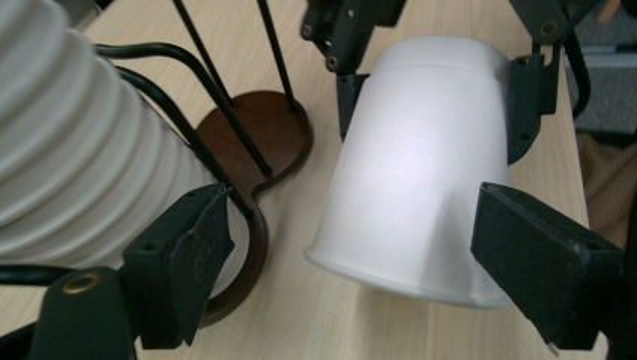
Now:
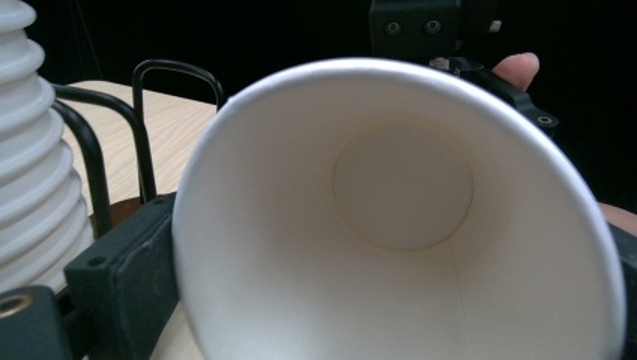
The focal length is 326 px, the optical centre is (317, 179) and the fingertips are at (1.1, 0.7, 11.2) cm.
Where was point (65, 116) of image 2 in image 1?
[132, 81]
